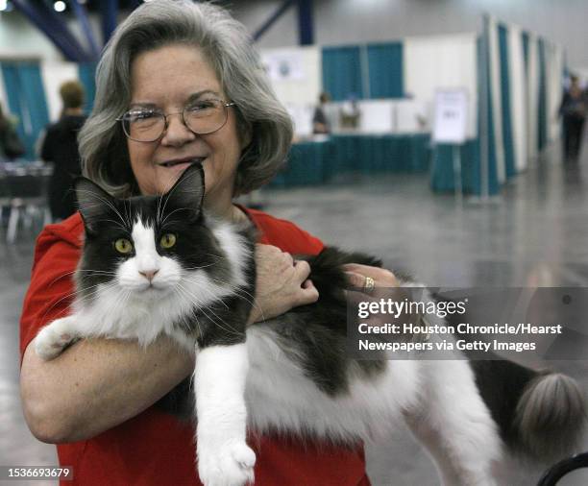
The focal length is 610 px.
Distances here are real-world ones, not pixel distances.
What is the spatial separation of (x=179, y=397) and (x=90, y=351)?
0.65 ft

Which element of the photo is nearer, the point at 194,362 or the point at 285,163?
the point at 194,362

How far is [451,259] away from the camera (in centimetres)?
552

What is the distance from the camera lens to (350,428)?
1.24 metres

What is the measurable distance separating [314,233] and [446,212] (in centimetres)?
204

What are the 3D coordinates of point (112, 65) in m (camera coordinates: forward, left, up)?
(1.33, 0.39, 0.38)

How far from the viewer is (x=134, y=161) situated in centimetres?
136

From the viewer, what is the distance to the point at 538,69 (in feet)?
45.3

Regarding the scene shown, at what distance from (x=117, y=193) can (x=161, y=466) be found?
626mm

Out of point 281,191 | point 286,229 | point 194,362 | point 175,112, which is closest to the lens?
point 194,362

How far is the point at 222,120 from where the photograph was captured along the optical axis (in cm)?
137

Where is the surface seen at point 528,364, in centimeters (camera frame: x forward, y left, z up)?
(131, -50, -26)

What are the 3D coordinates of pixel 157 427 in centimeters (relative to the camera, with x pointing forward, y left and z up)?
(116, 26, -35)

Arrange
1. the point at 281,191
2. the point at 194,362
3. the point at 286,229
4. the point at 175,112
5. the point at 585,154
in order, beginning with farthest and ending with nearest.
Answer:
1. the point at 585,154
2. the point at 281,191
3. the point at 286,229
4. the point at 175,112
5. the point at 194,362

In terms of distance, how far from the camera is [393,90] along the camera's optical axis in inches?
536

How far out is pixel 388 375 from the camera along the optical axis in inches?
49.1

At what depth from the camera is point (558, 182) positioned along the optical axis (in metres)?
10.1

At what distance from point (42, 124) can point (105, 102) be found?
14.2m

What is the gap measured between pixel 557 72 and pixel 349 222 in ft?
43.6

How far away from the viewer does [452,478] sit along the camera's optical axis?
1350mm

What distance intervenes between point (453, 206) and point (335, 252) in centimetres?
728

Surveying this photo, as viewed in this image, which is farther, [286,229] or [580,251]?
[580,251]

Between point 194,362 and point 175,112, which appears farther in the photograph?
point 175,112
